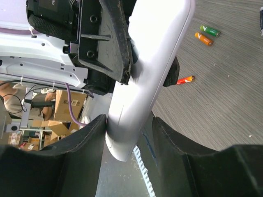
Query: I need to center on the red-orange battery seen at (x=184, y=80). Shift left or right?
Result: Easy: right.
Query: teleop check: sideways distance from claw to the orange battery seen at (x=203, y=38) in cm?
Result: Close to 13.2 cm right.
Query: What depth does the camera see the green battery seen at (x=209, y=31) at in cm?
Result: Depth: 28.3 cm.
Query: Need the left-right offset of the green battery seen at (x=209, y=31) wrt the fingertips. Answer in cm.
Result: Something like 13.9 cm right.
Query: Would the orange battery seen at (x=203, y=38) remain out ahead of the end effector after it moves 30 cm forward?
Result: No
